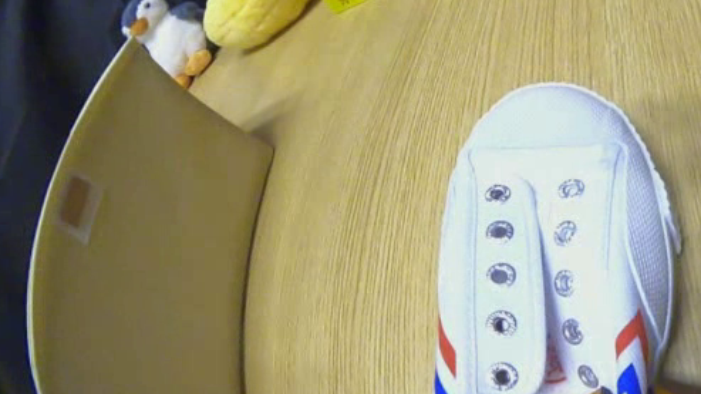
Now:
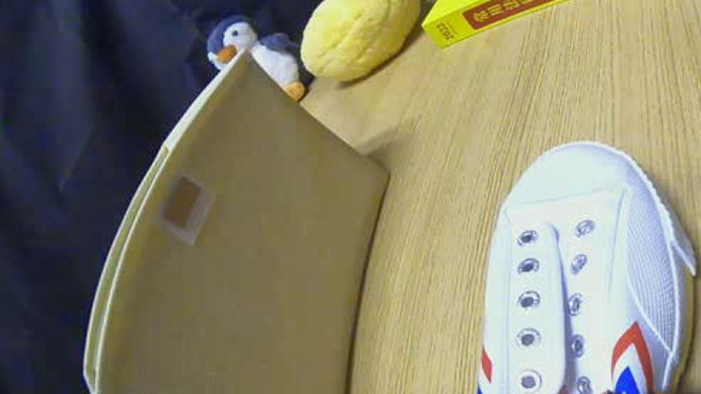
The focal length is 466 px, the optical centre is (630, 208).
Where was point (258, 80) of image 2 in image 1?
[143, 65]
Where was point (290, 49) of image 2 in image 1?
[198, 17]
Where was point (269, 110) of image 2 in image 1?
[154, 95]
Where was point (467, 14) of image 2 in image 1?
out of view
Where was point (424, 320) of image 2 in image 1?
[301, 306]
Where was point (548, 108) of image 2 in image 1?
[423, 81]
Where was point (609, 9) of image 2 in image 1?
out of view
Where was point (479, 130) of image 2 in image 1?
[357, 103]
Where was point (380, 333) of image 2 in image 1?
[265, 318]
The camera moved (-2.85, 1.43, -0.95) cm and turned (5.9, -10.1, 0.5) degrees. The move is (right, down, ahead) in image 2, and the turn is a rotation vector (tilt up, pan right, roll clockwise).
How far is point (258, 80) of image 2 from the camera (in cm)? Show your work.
Match in image 1: (143, 65)
Lens distortion: too large to triangulate
Estimated depth ≈ 22.5 cm
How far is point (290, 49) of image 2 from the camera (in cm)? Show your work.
Match in image 1: (198, 17)
Lens distortion: too large to triangulate
Estimated depth ≈ 57.7 cm
